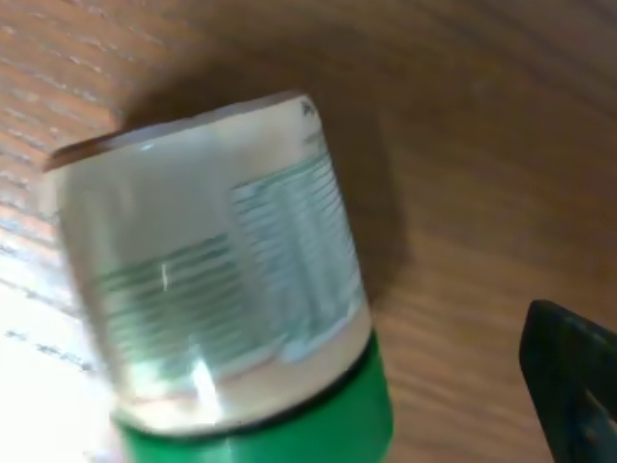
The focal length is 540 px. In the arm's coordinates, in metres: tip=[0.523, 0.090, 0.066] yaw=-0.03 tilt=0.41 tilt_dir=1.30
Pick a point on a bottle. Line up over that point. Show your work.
Bottle: at (217, 283)
Where the gripper would land: (231, 342)
Offset right in the picture ≈ -0.003 m
Offset up in the picture ≈ 0.012 m
Picture right, in the arm's axes = (cos(yaw), sin(yaw)) = (cos(-0.03), sin(-0.03)) = (1.000, -0.030)
Picture up, in the arm's axes = (-sin(yaw), cos(yaw)) = (0.030, 1.000)
Move = offset right × picture right + offset up × picture up = -0.003 × (1.000, -0.030) + 0.012 × (0.030, 1.000) = (-0.003, 0.012) m
Goal = tip + move = (0.523, 0.090) + (-0.003, 0.012) = (0.520, 0.102) m
Length of the move = √((-0.003)² + 0.012²) = 0.012 m
Lined up to begin with (within 0.02 m)? 0.012 < 0.02, so yes
